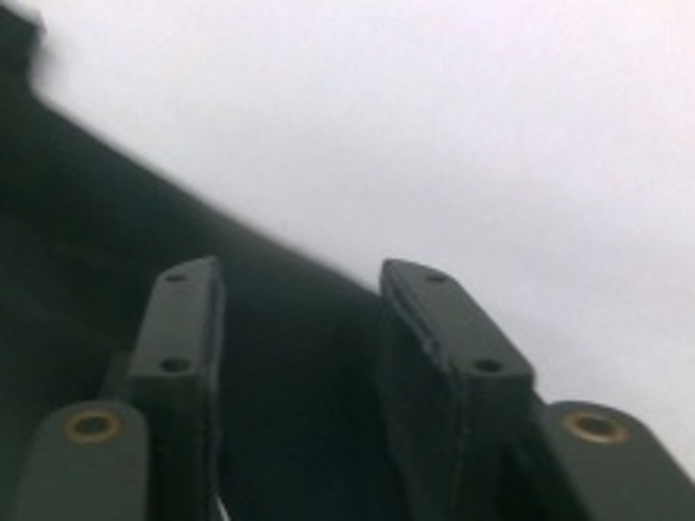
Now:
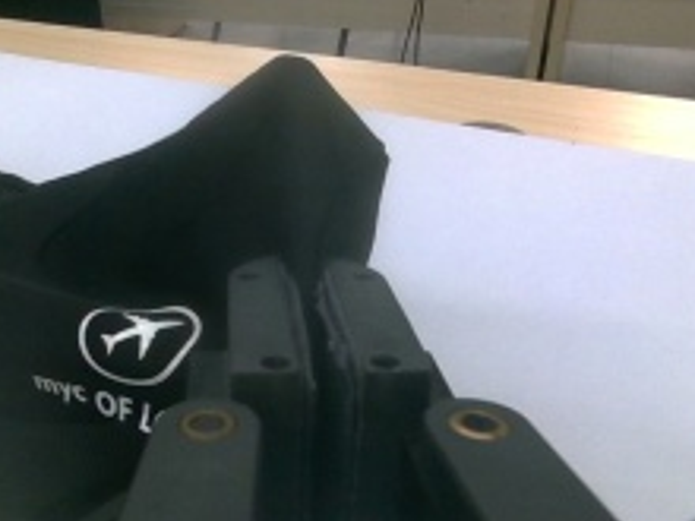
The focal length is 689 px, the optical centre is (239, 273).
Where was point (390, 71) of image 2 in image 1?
out of view
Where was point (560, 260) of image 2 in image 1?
out of view
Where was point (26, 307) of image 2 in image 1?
moved
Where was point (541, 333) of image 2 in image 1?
[613, 73]
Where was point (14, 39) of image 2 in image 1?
out of view
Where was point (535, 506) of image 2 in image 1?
on the gripper
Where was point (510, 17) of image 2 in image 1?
out of view
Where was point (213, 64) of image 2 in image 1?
out of view
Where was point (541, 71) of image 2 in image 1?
out of view
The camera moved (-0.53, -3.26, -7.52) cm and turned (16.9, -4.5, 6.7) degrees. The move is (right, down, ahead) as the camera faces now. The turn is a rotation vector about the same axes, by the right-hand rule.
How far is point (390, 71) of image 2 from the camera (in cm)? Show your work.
Match in image 1: out of view, so can't triangulate
Depth by eye ≈ 46.5 cm
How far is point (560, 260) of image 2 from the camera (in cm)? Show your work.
Match in image 1: out of view, so can't triangulate
Depth by eye ≈ 27.5 cm
